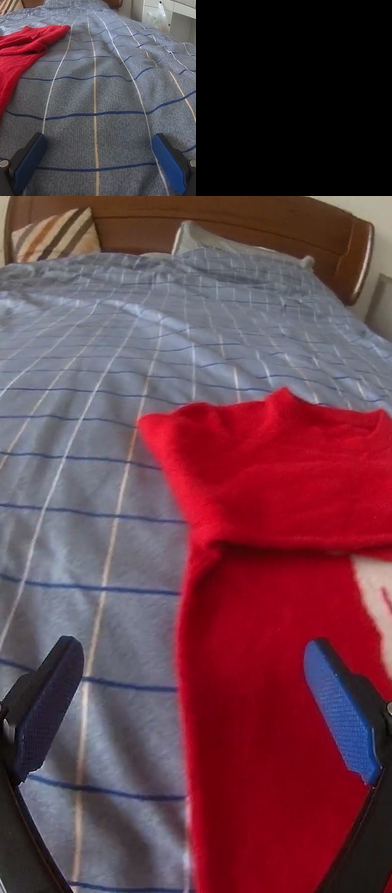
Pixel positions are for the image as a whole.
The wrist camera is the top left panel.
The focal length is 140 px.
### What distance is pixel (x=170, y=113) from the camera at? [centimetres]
About 10.9 cm from the camera.

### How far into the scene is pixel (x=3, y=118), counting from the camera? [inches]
Roughly 4.1 in from the viewpoint.

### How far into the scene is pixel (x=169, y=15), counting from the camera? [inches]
Pixel (x=169, y=15) sits about 48.8 in away.

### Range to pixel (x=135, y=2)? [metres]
Approximately 1.391 m.

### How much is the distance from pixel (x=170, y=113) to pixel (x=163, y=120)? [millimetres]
The distance is about 10 mm.

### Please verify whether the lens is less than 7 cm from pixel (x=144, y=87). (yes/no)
No

